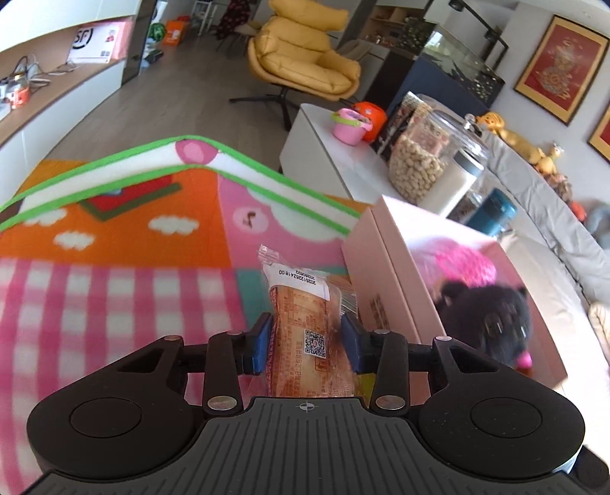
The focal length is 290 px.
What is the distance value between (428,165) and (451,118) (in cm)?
16.7

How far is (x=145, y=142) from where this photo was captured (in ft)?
3.765

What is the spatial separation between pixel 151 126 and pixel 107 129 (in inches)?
9.78

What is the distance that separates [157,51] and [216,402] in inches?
122.89

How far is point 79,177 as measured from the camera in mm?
190

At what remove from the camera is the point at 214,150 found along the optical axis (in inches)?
11.21

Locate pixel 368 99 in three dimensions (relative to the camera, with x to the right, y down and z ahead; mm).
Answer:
(552, -1343, 2215)

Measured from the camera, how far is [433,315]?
152mm

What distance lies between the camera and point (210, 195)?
24.6 centimetres

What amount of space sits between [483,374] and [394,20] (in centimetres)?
460.8

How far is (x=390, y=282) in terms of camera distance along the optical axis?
0.627 ft

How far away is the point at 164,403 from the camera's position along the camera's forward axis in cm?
5.6

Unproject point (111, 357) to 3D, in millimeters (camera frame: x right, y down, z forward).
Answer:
(-107, 58, 123)

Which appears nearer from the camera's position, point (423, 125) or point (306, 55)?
point (423, 125)

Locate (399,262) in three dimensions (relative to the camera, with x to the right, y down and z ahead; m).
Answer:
(0.064, 0.007, 0.188)

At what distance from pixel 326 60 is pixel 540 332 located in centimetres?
211.3

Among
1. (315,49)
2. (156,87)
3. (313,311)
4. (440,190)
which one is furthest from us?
(315,49)

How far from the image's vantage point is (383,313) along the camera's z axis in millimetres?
191

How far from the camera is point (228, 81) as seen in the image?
216.2 cm

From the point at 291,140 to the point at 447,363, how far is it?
1.059 metres

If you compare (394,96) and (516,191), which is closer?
(516,191)

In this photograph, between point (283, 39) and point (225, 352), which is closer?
point (225, 352)

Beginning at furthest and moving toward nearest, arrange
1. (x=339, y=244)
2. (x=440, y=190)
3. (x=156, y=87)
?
1. (x=156, y=87)
2. (x=440, y=190)
3. (x=339, y=244)
